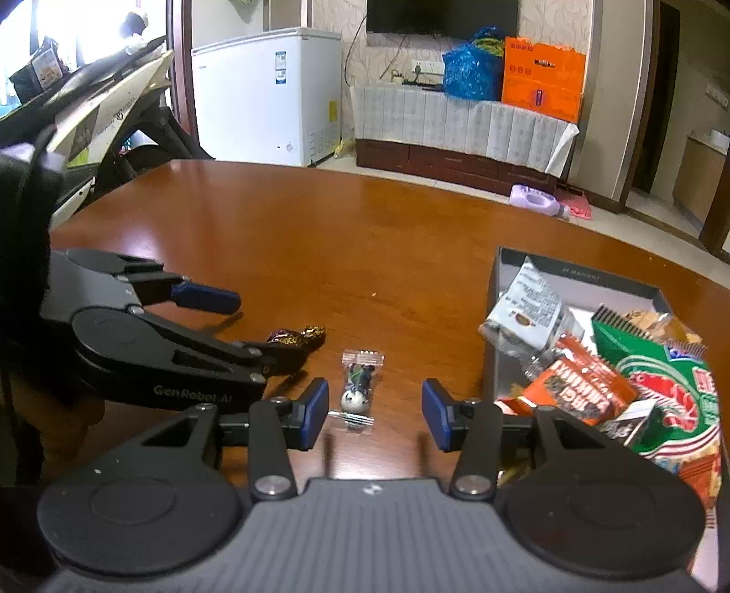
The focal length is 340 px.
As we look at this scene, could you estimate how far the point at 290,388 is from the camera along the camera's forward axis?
0.210 m

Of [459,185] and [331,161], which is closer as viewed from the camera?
[459,185]

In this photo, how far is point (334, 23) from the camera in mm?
1743

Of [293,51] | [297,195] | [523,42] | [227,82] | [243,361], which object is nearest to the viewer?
[243,361]

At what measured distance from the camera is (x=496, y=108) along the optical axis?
4.582 feet

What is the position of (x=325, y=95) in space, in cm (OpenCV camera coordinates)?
(-27.5, -126.8, 178.7)

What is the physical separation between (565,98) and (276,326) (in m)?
1.708

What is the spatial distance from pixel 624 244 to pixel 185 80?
2.539 m

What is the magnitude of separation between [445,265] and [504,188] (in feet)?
5.238

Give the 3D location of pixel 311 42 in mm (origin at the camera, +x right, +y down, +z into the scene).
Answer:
(-322, -1431, 1435)

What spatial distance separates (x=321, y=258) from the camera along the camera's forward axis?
324 mm

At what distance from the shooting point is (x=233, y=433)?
82 millimetres

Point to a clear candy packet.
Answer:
(360, 386)

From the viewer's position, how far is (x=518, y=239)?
365mm

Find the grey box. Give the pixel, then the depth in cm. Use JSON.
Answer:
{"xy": [575, 278], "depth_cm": 26.1}

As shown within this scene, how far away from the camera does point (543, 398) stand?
141 mm

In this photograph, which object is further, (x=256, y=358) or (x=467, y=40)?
(x=467, y=40)

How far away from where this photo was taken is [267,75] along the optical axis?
1525mm

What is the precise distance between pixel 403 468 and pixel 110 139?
1150 mm
